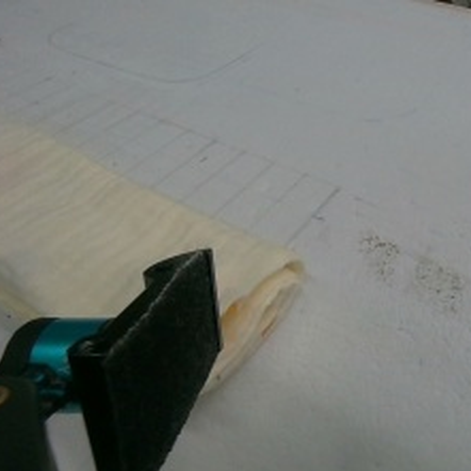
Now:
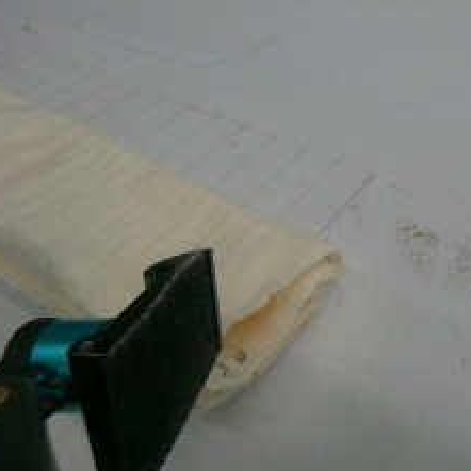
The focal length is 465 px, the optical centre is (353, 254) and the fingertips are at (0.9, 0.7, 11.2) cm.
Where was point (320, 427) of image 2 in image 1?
[283, 427]
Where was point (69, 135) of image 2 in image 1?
[37, 148]
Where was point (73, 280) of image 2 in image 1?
[37, 290]
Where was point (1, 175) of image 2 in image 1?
out of view
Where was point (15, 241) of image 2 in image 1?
out of view
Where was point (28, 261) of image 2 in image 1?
out of view
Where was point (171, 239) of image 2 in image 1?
[136, 250]
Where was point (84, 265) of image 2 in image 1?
[48, 276]
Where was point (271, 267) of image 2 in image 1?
[233, 276]
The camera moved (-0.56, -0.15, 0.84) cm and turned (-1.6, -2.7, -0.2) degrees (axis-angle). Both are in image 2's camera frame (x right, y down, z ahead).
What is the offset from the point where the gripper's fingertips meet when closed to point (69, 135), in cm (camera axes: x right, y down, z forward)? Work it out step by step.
Same point in image 1: (37, 148)
Lens distortion: small
Without the rotation = (37, 148) rotated by (1.6, 2.7, 0.2) degrees = (66, 137)
Parallax in x = 66 - 69 = -3 px, too small to triangulate
Estimated depth ≈ 20.2 cm
Right of the camera ≈ -12.5 cm
Down from the camera ≈ -5.3 cm
From the fingertips = (right, down, depth) - fingertips = (-12.5, -5.3, 20.2) - (0.9, 0.7, 11.2) = (-13.4, -6.0, 9.0) cm
Would closing now pinch that exact spot? no
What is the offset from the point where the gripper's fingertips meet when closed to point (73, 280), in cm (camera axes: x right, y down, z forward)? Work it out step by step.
Same point in image 1: (37, 290)
Lens distortion: small
Without the rotation = (37, 290) rotated by (1.6, 2.7, 0.2) degrees = (68, 275)
Parallax in x = 68 - 73 = -5 px, too small to triangulate
Estimated depth ≈ 15.0 cm
Right of the camera = (x - centre x) × depth / focal length = (73 - 353) × 15.0 / 465 = -9.0 cm
Down from the camera = (y - centre y) × depth / focal length = (280 - 254) × 15.0 / 465 = 0.8 cm
From the fingertips = (right, down, depth) - fingertips = (-9.0, 0.8, 15.0) - (0.9, 0.7, 11.2) = (-9.9, 0.1, 3.8) cm
Would closing now pinch that exact spot? no
